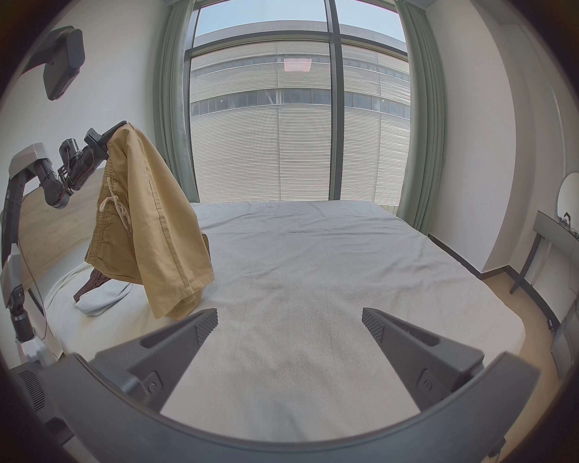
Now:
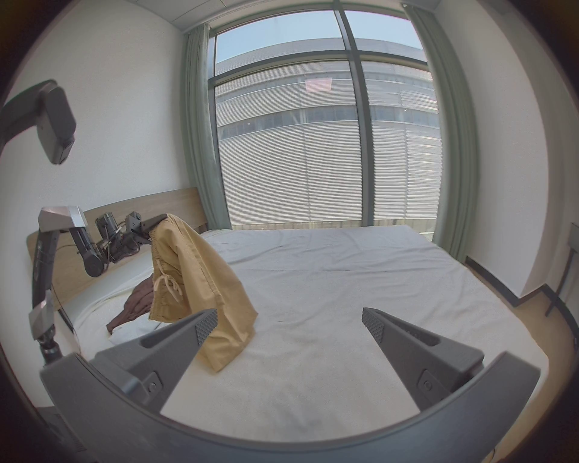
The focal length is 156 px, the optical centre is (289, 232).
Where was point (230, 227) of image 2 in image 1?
[198, 202]
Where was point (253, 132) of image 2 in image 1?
[226, 110]
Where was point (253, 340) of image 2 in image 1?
[220, 290]
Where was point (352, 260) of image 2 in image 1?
[317, 227]
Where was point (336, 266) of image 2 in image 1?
[302, 231]
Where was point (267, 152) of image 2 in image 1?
[240, 129]
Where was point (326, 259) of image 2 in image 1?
[293, 226]
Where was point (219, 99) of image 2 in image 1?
[194, 73]
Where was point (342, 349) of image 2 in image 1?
[307, 293]
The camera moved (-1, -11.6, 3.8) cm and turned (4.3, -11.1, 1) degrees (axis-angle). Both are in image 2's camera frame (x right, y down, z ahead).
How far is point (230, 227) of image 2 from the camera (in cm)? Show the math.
Match in image 1: (198, 202)
Lens distortion: too large to triangulate
Depth: about 158.4 cm
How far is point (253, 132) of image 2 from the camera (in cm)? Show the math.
Match in image 1: (226, 110)
Lens distortion: too large to triangulate
Depth: about 135.7 cm
